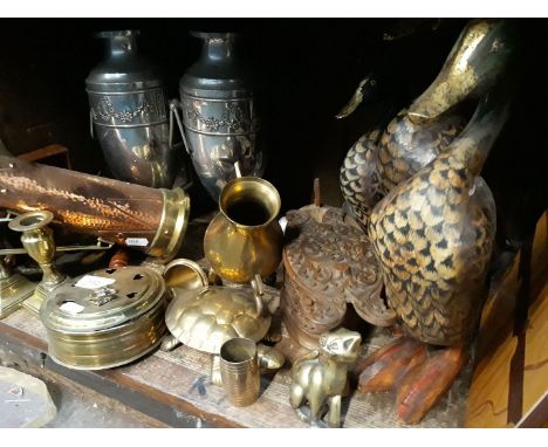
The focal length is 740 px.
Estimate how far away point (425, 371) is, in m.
0.771
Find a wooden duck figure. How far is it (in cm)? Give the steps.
Location: (436, 265)
Edge pixels: (403, 419), (492, 94)
Size in pixels = √((492 - 403)² + (419 - 94)²) = 337 px
True size ≈ 32.3 cm
Distance = focal length × true size / size in pixels = 740 × 32.3 / 337 = 70.9 cm
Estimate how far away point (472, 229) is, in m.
0.691
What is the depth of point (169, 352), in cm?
87.0
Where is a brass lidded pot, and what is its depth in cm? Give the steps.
Location: (105, 317)
Edge pixels: (49, 339), (165, 294)
Size in pixels = √((165 - 49)² + (339 - 294)²) = 124 px
True size ≈ 14.2 cm
Distance = focal length × true size / size in pixels = 740 × 14.2 / 124 = 84.7 cm
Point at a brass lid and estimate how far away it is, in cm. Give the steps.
Location: (102, 300)
Edge pixels: (41, 317), (163, 282)
Size in pixels = √((163 - 41)² + (317 - 282)²) = 127 px
True size ≈ 14.6 cm
Distance = focal length × true size / size in pixels = 740 × 14.6 / 127 = 85.1 cm
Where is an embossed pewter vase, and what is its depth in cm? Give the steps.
Location: (219, 115)
Edge pixels: (212, 33), (218, 198)
Size in pixels = √((218 - 212)² + (198 - 33)²) = 165 px
True size ≈ 22.3 cm
Distance = focal length × true size / size in pixels = 740 × 22.3 / 165 = 100.0 cm
